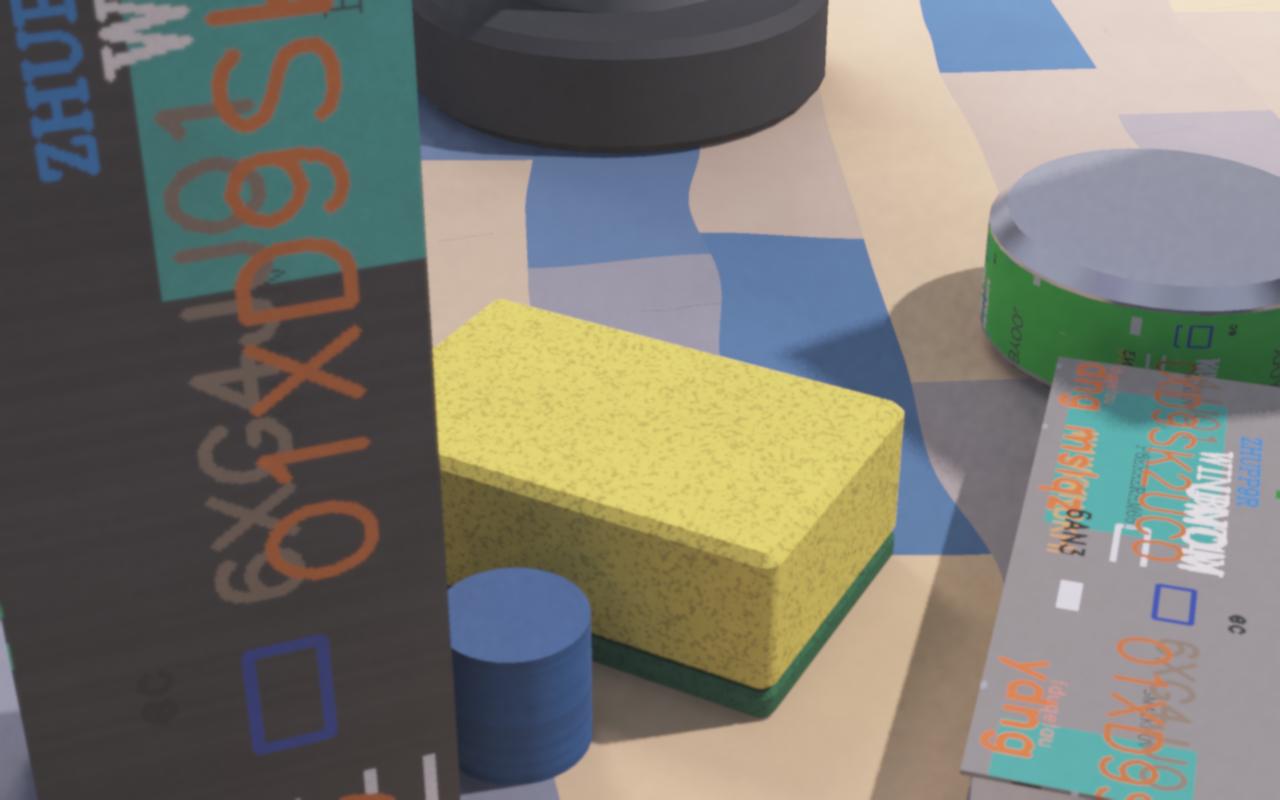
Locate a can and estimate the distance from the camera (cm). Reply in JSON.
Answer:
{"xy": [1137, 266], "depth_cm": 46.1}

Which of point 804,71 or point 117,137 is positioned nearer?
point 117,137

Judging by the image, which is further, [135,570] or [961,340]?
[961,340]

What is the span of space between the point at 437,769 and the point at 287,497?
60mm

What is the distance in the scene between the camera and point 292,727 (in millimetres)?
306

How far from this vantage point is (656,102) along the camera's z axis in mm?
590

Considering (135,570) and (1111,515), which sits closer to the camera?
(135,570)

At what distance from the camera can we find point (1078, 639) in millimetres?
361

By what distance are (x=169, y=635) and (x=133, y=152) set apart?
0.246 feet

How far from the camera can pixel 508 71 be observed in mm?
593

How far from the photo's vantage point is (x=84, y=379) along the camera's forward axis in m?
0.266

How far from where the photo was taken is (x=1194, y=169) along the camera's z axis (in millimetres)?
507

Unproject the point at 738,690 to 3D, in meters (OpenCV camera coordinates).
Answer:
(0.018, 0.054, 0.377)

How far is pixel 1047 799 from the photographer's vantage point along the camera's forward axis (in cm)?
33.1

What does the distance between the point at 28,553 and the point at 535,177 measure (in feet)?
1.074

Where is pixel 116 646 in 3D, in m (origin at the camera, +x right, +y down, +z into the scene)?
(-0.075, 0.035, 0.288)

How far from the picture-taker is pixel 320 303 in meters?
0.273

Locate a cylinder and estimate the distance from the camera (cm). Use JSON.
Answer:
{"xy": [520, 675], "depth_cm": 34.9}

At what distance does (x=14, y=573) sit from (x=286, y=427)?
0.137 ft
